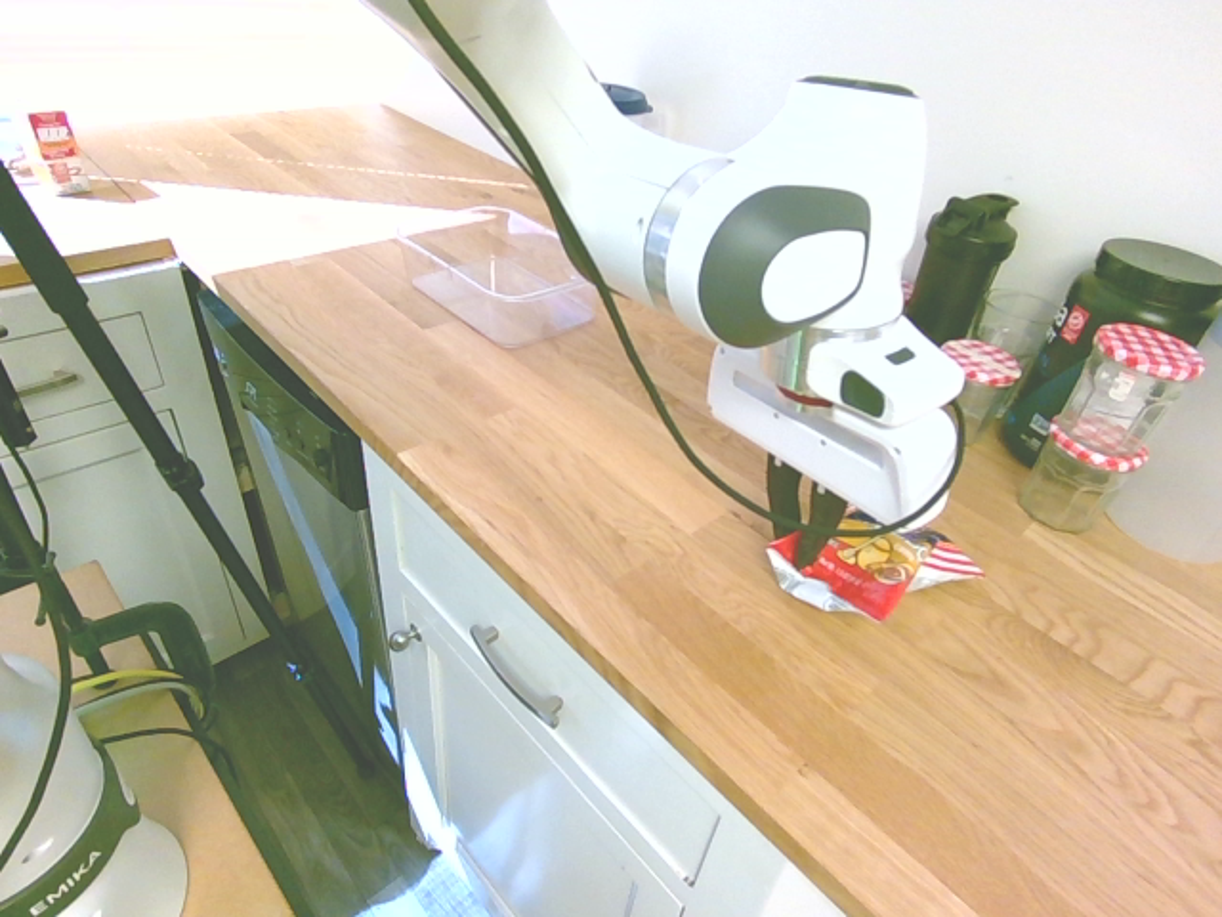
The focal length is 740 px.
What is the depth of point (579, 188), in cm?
42.7
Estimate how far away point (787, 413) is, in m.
0.52
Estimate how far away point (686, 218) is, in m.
0.37
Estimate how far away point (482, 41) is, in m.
0.31
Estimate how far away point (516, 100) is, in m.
0.37
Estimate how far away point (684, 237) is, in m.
0.37
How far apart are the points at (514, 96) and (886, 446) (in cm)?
29.0
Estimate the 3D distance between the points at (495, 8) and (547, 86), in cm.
11.2
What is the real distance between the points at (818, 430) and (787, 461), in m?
0.05
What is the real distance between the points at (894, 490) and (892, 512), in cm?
1.7
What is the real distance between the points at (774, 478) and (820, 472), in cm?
6.0
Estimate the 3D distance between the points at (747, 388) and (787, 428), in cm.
4.7
